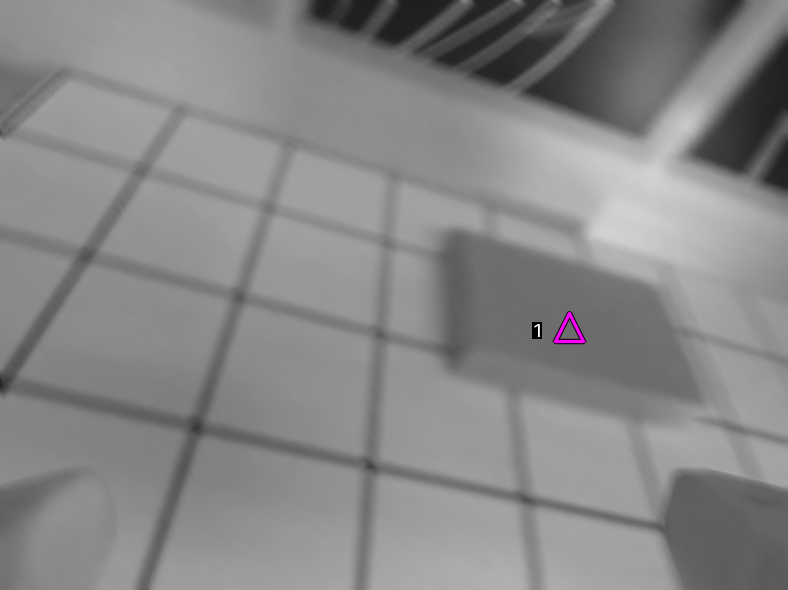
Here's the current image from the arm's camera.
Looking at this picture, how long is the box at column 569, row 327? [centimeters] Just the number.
20.0
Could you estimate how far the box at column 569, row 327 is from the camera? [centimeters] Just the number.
41.8
